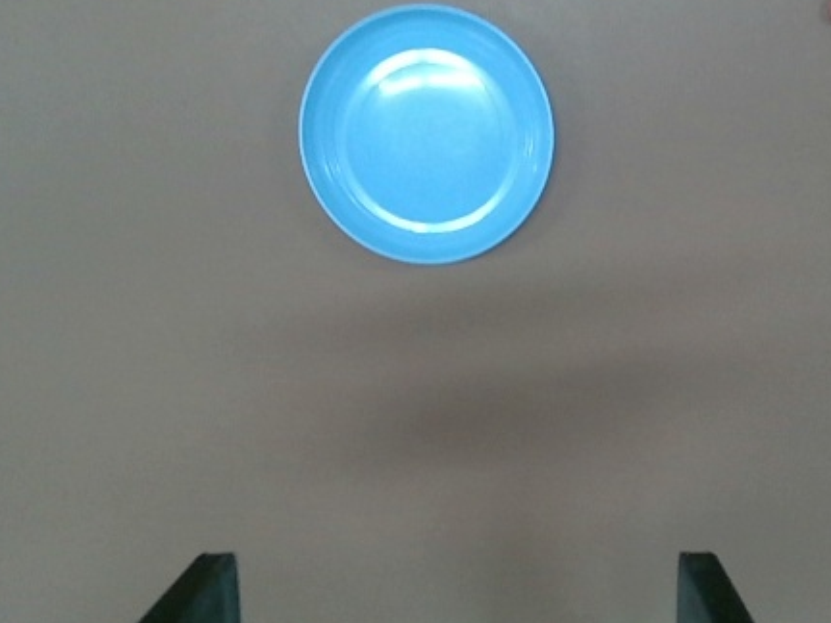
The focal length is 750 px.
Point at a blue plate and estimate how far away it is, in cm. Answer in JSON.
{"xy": [428, 116], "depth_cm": 59.2}
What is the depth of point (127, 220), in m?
0.61
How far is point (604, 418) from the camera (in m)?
0.66
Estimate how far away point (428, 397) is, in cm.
65.0
